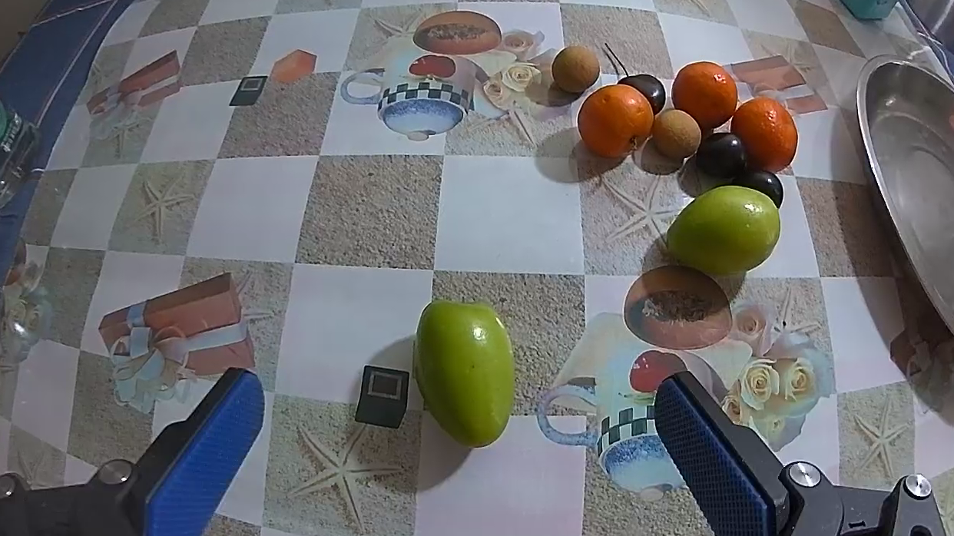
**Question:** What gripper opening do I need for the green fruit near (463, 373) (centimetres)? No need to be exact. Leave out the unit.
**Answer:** 4

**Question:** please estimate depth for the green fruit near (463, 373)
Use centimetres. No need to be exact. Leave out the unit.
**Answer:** 16

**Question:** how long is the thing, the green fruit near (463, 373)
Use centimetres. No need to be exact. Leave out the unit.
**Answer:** 5

